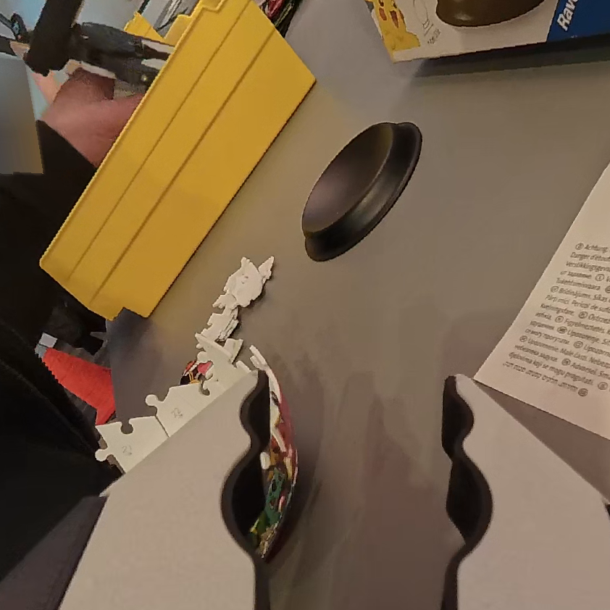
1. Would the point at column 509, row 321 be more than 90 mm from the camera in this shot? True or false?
true
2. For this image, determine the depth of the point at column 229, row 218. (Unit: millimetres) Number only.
556
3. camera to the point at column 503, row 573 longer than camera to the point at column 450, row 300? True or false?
false
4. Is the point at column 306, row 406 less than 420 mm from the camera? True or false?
true
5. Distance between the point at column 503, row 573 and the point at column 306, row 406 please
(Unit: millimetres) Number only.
205
